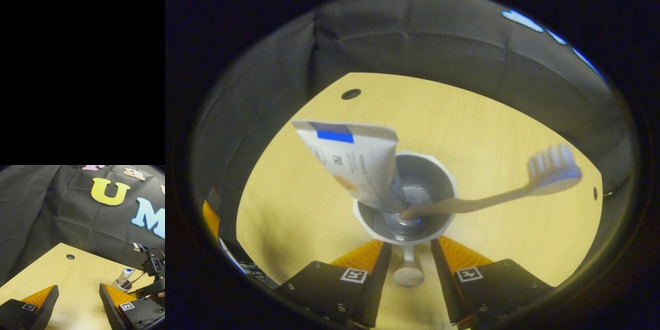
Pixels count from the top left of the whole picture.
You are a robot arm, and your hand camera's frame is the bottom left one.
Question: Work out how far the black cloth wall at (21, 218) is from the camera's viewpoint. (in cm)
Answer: 61.3 cm.

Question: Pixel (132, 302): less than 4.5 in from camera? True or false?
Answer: True.

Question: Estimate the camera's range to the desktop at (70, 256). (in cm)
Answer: 59.5 cm.

